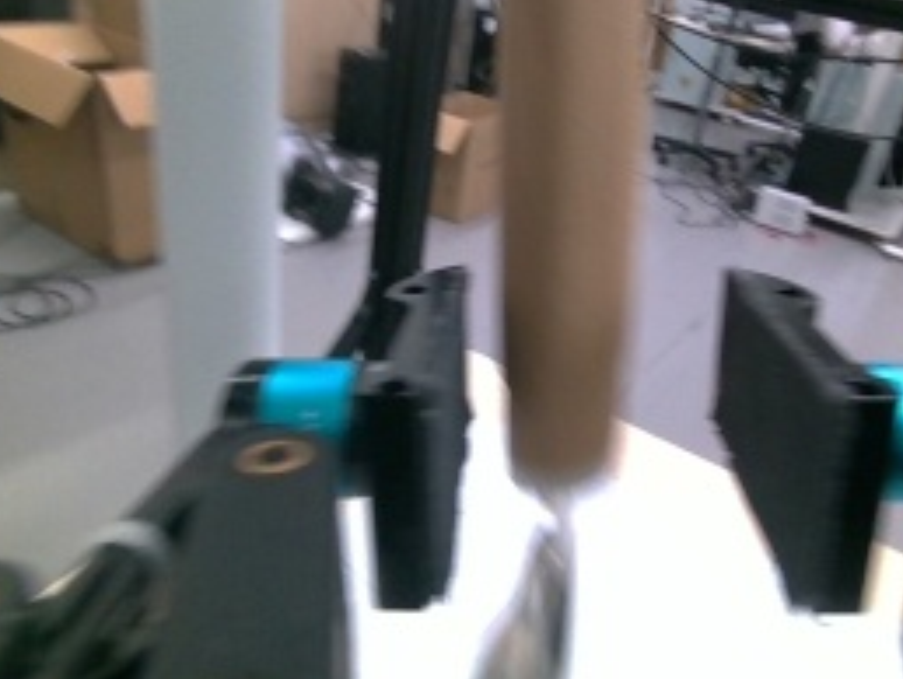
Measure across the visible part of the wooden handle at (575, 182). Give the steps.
True size ≈ 1.5 cm
Edge pixels: (505, 182), (635, 182)
Size in pixels = 635 - 505 = 130 px
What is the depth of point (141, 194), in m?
1.94
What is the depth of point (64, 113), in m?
1.72
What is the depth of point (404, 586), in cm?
8.0
